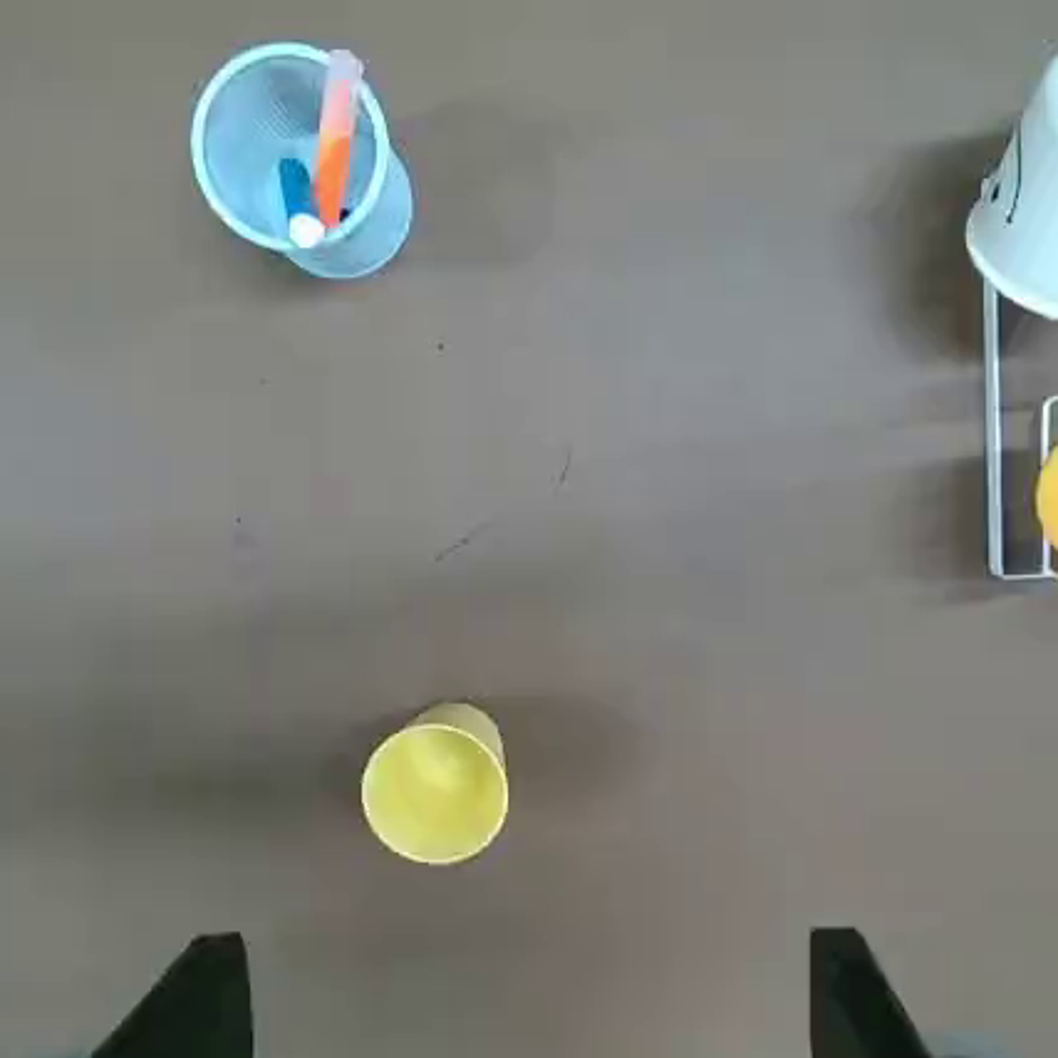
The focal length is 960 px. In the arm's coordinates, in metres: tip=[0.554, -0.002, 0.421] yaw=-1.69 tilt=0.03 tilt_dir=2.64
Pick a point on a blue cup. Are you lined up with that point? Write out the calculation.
Blue cup: pixel (258, 110)
Where the gripper would land: (585, 592)
Offset right in the picture ≈ -0.152 m
Offset up in the picture ≈ 0.246 m
Picture right, in the arm's axes = (cos(yaw), sin(yaw)) = (cos(-1.69), sin(-1.69)) = (-0.119, -0.993)
Picture up, in the arm's axes = (-sin(yaw), cos(yaw)) = (0.993, -0.119)
Move = offset right · picture right + offset up · picture up = -0.152 · (-0.119, -0.993) + 0.246 · (0.993, -0.119) = (0.262, 0.122) m
Goal = tip + move = (0.554, -0.002) + (0.262, 0.122) = (0.816, 0.120) m
Length of the move = √(0.262² + 0.122²) = 0.289 m
Lined up (within 0.02 m)? 0.289 ≥ 0.02, so no
